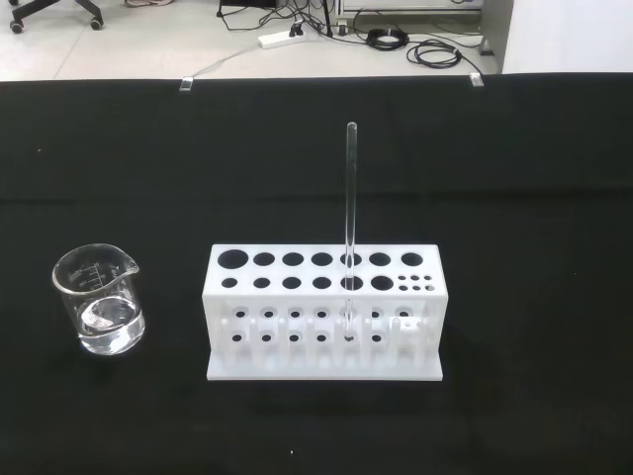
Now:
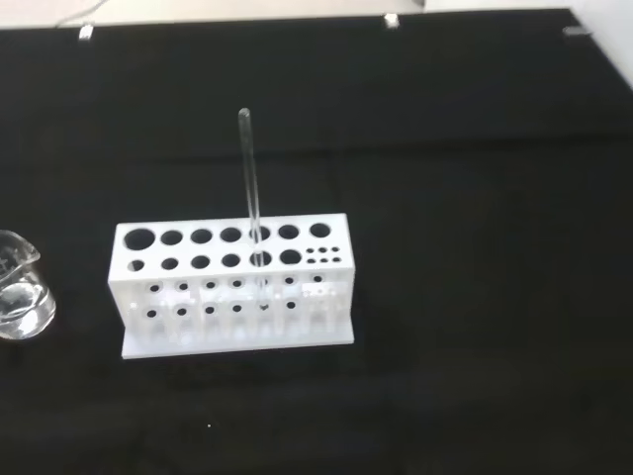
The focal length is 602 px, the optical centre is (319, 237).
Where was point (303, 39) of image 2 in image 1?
[388, 95]
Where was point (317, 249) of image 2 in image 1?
[409, 277]
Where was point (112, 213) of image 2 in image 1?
[202, 243]
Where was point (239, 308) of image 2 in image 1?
[324, 338]
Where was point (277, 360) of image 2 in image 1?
[362, 392]
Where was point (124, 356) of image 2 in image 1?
[208, 377]
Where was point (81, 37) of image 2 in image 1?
[182, 87]
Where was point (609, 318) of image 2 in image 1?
out of view
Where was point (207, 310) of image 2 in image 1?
[291, 338]
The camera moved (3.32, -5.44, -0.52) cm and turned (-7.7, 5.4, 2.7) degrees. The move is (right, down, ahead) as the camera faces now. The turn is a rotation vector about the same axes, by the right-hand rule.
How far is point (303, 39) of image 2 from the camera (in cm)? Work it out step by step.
In image 1: (388, 95)
Lens distortion: small
Corrected for the turn = (388, 95) rotated by (7.7, -5.4, -2.7) degrees = (324, 5)
Parallax in y = 5 - 39 = -34 px
Pixels from centre = 5 - 237 = -232 px
Depth = (focal length * move down - pixels from centre * move ahead) / parallax = (602 * (-5.44) - (-232) * (-0.52)) / (-34) = (-3274.88 - 120.64) / (-34) = -3395.52 / (-34) = 99.9 cm
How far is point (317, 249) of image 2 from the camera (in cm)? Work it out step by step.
In image 1: (409, 277)
Lens distortion: small
Corrected for the turn = (409, 277) rotated by (7.7, -5.4, -2.7) degrees = (351, 193)
Parallax in y = 193 - 249 = -56 px
Pixels from centre = 193 - 237 = -44 px
Depth = (focal length * move down - pixels from centre * move ahead) / parallax = (602 * (-5.44) - (-44) * (-0.52)) / (-56) = (-3274.88 - 22.88) / (-56) = -3297.76 / (-56) = 58.9 cm
